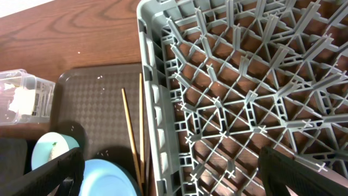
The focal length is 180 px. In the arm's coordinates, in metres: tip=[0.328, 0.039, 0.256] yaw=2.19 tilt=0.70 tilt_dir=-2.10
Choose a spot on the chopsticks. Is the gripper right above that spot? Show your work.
Chopsticks: at (132, 138)
Where the gripper would land: (216, 142)
Offset right in the picture ≈ -0.184 m
Offset up in the picture ≈ 0.002 m
Picture right, in the arm's axes = (cos(yaw), sin(yaw)) = (cos(2.19), sin(2.19)) = (-0.580, 0.814)
Picture up, in the arm's axes = (-sin(yaw), cos(yaw)) = (-0.814, -0.580)
Move = offset right * picture right + offset up * picture up = -0.184 * (-0.580, 0.814) + 0.002 * (-0.814, -0.580) = (0.105, -0.151) m
Goal = tip + move = (0.328, 0.039) + (0.105, -0.151) = (0.433, -0.112) m
Length of the move = sqrt(0.105^2 + (-0.151)^2) = 0.184 m
Lined up (within 0.02 m)? 0.184 >= 0.02, so no
